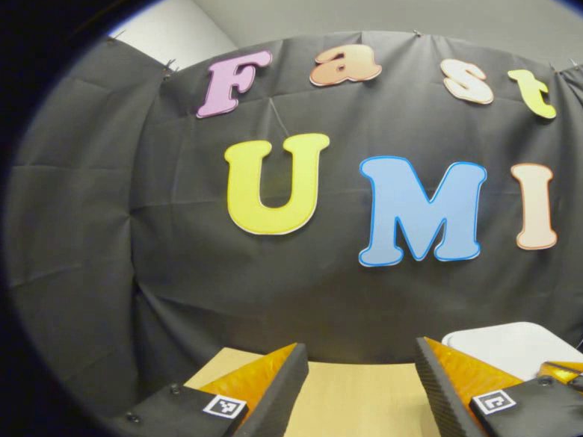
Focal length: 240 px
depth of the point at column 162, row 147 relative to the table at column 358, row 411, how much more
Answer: 44.9 cm
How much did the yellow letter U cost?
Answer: Can't tell from the photo.
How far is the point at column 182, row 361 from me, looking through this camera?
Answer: 77.5 cm
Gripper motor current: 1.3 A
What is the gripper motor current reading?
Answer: 1.3 A
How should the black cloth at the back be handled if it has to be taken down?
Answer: Support it and unfasten it gently along the top so that it doesn't tear.
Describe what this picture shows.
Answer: A gripper with two black and orange fingers faces a black cloth backdrop with colourful letters spelling "Fast UMI", above a light wood-coloured surface with a white object on the right.
